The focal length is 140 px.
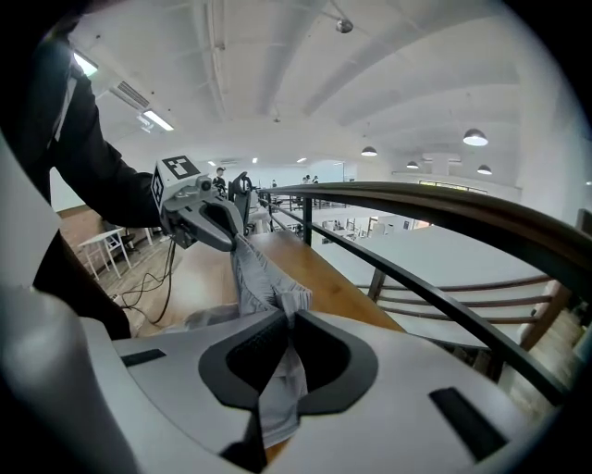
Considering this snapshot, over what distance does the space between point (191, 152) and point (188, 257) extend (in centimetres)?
503.4

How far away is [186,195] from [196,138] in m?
5.25

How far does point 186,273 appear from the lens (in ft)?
1.51

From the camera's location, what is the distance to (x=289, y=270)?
1.565 ft

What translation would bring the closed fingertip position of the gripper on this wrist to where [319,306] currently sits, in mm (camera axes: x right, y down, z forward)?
(73, 108, 215)

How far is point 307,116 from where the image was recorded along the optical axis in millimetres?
3625

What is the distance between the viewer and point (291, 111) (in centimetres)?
343.5

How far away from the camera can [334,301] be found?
1.098 ft

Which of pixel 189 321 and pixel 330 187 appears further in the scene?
pixel 330 187

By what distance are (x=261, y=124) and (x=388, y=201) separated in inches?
196.19

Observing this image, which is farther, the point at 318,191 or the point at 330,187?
the point at 318,191

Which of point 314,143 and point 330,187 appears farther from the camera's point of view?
point 314,143

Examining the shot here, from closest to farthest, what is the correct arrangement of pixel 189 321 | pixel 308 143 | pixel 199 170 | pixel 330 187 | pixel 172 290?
1. pixel 199 170
2. pixel 189 321
3. pixel 172 290
4. pixel 330 187
5. pixel 308 143

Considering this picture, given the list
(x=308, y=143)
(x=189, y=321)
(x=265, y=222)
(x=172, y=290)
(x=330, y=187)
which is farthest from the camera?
(x=308, y=143)

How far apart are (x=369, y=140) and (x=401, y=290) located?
17.688 ft

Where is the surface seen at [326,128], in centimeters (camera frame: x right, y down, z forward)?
(119.3, -394.1, 397.8)

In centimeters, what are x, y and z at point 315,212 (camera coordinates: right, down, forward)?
(99.9, -125.1, 586.3)

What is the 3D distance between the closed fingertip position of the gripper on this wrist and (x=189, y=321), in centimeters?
29.0

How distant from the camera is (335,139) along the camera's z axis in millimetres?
4250

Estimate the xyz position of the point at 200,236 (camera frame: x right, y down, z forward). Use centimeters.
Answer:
(-13.0, -0.7, 17.5)

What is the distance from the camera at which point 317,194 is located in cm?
66.2

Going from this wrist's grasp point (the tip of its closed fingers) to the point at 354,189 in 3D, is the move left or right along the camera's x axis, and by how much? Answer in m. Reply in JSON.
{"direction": "right", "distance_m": 0.204}

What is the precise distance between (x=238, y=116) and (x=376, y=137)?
186.76 inches

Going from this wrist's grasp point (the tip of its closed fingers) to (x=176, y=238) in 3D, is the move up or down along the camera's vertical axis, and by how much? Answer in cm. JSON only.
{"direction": "up", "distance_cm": 5.9}

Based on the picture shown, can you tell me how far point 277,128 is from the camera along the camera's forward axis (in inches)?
146.88

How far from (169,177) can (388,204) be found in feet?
1.47

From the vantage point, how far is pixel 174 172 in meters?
0.16
